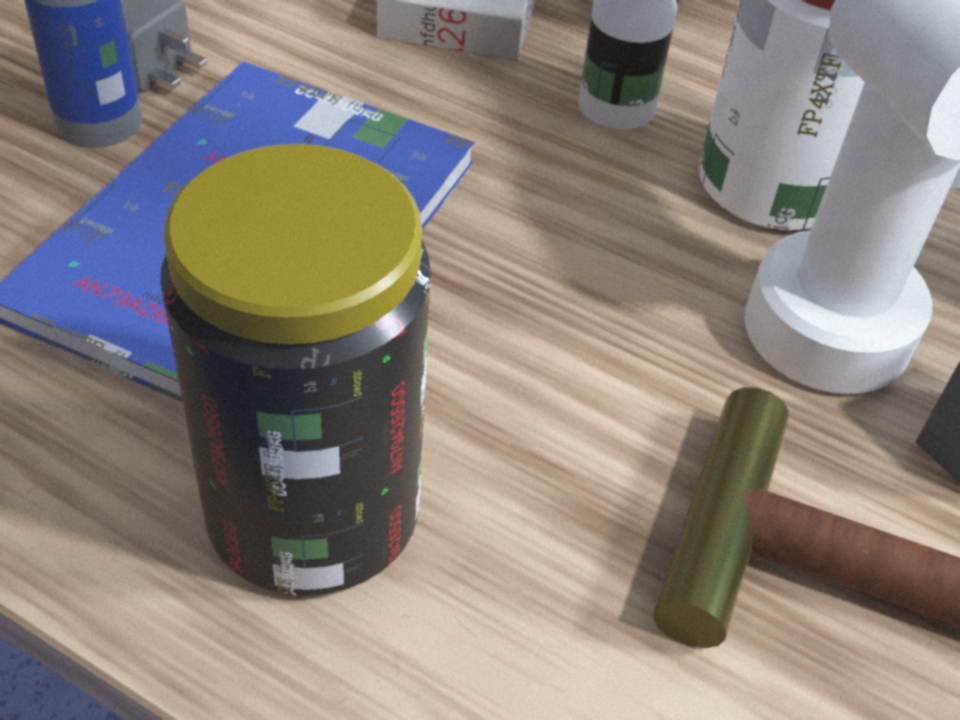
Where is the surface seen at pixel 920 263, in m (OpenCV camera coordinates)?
(0.216, -0.047, 0.589)

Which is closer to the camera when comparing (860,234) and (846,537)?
(846,537)

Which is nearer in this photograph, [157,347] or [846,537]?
[846,537]

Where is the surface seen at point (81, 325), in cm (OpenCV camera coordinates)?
(-16.8, -1.5, 50.7)

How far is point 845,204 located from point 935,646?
173 mm

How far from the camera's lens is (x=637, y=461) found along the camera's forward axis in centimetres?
49.6

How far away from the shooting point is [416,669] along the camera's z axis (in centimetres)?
42.7

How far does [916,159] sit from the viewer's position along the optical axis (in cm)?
44.8

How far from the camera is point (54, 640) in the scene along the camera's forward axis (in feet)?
1.40

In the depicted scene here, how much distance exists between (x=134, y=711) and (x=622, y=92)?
387 millimetres

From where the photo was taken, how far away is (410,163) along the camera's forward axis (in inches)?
23.32

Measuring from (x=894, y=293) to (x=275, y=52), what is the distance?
36.3cm

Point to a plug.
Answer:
[158,41]

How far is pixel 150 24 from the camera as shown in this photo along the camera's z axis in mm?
618

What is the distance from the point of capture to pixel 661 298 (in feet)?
1.84

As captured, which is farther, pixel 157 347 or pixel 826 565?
pixel 157 347

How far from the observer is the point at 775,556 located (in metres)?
0.46

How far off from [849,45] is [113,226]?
32.6 cm
